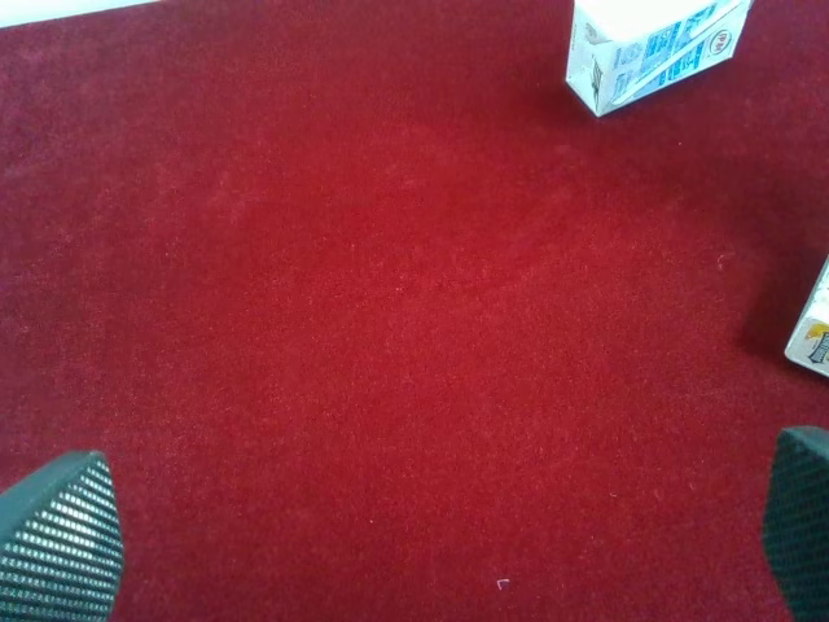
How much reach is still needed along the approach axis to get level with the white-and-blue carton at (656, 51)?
Around 412 mm to go.
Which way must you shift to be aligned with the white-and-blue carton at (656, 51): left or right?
I'd say right.
